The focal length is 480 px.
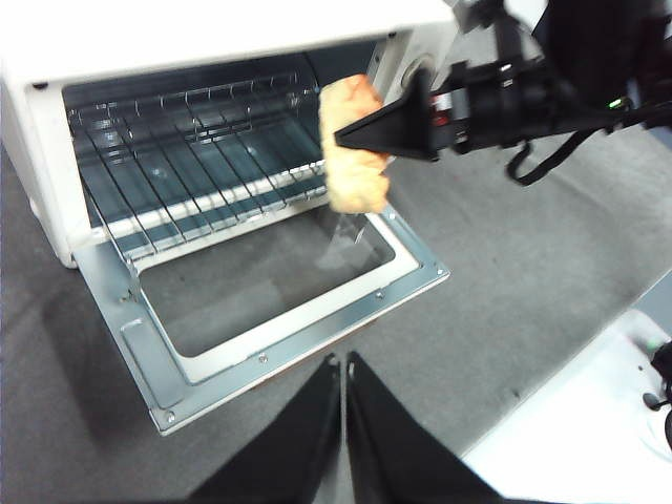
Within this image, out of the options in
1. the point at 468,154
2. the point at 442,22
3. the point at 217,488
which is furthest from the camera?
the point at 468,154

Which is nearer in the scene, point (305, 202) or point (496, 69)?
point (496, 69)

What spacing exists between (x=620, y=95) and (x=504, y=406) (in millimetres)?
290

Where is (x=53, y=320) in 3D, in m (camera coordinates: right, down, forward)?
(-0.229, 0.054, 0.378)

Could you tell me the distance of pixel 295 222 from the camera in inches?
20.09

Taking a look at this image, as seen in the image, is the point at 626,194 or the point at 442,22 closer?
the point at 442,22

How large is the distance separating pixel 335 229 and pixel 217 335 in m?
0.176

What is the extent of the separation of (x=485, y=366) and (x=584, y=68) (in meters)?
0.289

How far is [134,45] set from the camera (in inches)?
10.85

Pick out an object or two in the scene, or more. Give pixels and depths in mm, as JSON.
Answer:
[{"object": "bread", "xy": [353, 148], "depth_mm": 353}]

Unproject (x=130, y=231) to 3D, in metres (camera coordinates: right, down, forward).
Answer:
(-0.177, -0.017, 0.397)

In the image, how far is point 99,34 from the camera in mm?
273

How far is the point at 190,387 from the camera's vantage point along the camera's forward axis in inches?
13.24

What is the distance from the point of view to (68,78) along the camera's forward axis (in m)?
0.260

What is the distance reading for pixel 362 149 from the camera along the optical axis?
0.351 metres

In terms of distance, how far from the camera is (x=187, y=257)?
0.447 metres

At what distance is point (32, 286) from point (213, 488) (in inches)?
15.70

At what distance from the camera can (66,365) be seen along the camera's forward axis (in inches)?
14.21
